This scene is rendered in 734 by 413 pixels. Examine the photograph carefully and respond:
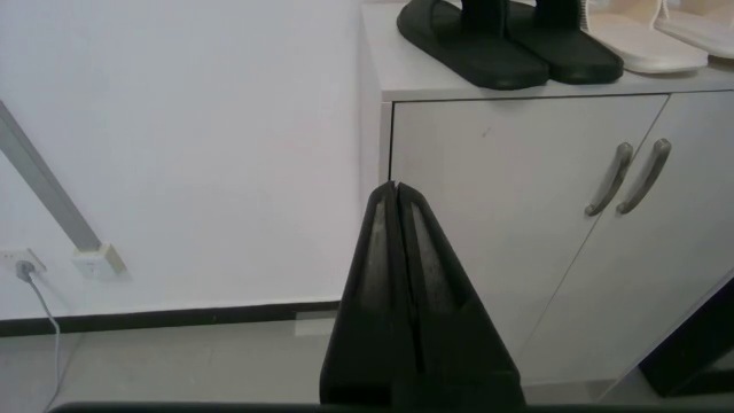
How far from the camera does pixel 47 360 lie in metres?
0.849

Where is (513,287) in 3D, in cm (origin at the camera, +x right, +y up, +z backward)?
(19.3, -9.9, -47.8)

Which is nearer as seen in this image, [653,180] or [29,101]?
[653,180]

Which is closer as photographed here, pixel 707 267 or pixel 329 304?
pixel 707 267

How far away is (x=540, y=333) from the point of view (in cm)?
57.1

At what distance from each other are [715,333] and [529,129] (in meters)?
0.668

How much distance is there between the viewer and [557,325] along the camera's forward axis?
1.831ft

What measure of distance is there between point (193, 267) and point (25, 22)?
48.3 centimetres

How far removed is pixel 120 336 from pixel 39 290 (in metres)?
0.196

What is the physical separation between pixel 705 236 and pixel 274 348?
821 millimetres

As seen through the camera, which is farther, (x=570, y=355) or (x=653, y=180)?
(x=570, y=355)

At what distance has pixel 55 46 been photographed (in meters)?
0.498

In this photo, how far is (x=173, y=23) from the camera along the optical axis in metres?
0.493

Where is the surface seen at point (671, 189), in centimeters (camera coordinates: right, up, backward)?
(32.7, 2.2, -38.8)

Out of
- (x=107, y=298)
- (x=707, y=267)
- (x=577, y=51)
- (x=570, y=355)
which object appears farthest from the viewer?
(x=107, y=298)

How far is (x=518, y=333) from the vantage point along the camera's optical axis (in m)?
0.565

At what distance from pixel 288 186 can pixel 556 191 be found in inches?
17.45

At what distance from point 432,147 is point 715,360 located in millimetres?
770

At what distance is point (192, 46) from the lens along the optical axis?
0.512 m

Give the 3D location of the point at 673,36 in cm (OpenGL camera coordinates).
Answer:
(29.4, 16.5, -34.6)

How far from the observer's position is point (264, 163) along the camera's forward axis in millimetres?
636

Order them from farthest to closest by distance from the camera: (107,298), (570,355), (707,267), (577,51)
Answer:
(107,298) > (570,355) > (707,267) > (577,51)

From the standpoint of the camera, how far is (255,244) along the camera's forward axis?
0.756 m
